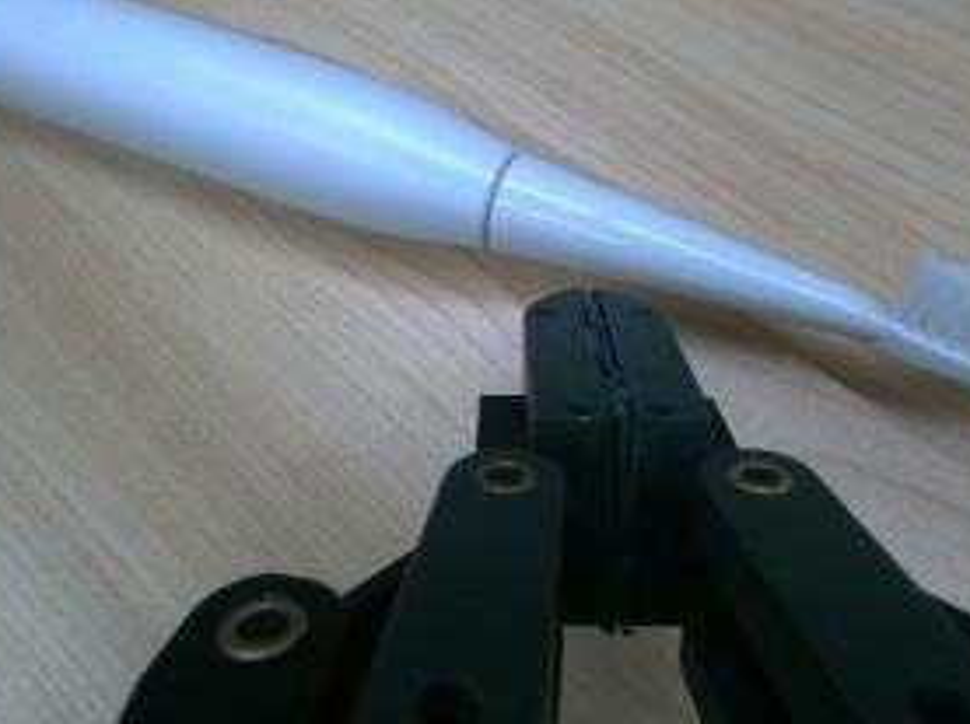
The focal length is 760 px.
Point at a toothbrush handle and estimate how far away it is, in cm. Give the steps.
Location: (197, 96)
Edge pixels: (109, 141), (156, 10)
Size in the image = sqrt((156 - 109)^2 + (141 - 10)^2) = 139 px
True size: about 2.3 cm
Distance from the camera = focal length * true size / size in the image = 760 * 2.3 / 139 = 12.6 cm
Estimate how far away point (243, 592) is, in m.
0.060
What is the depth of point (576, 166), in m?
0.131
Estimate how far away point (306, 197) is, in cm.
12.0
